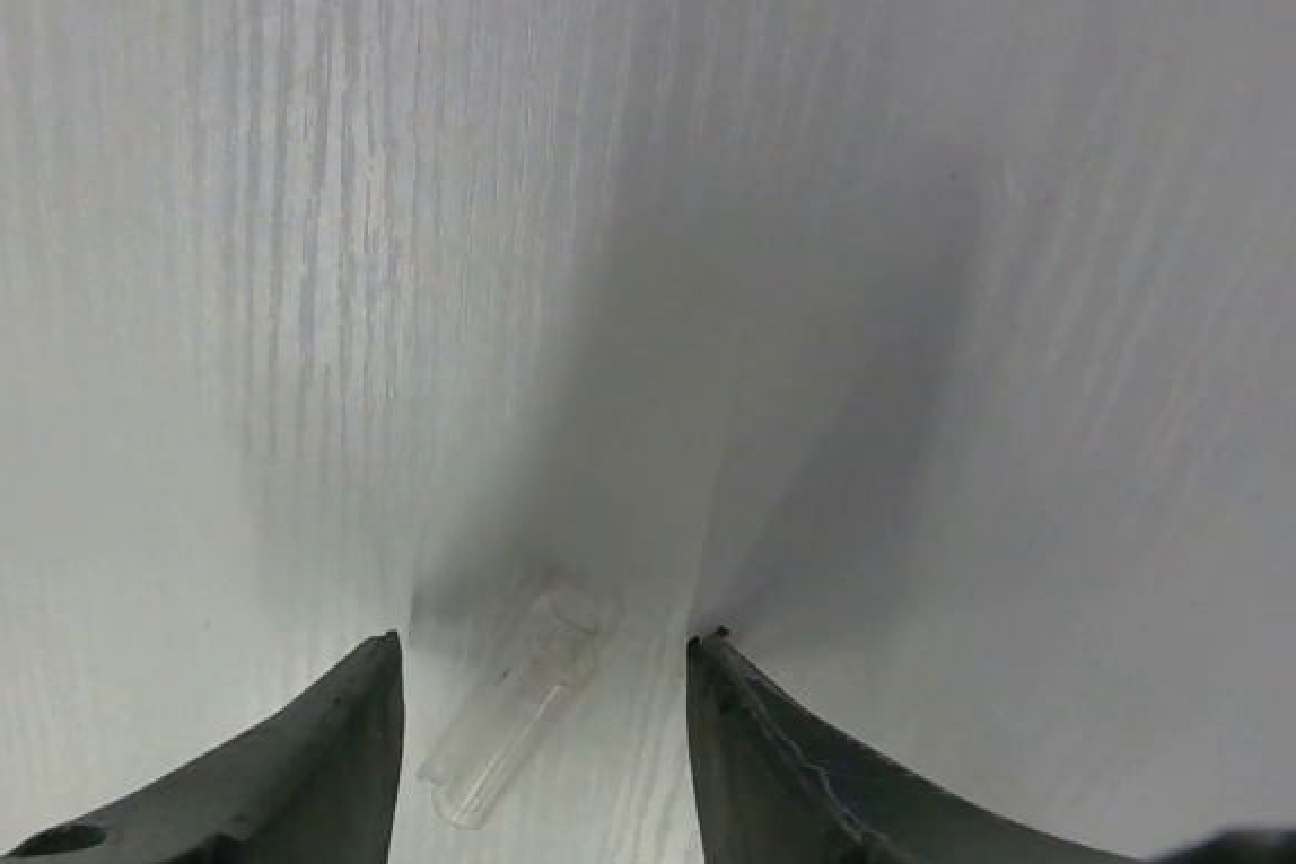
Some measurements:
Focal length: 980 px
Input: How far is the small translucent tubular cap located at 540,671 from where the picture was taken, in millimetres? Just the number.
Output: 158
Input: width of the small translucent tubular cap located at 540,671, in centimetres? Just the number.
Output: 1.3
